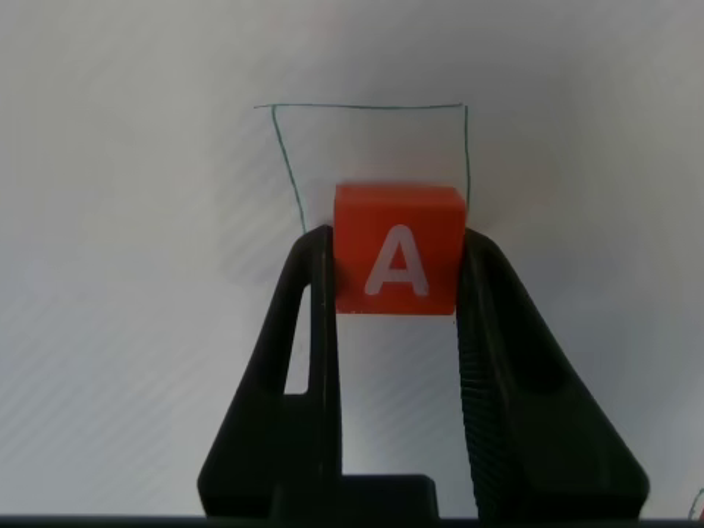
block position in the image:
(396,253)
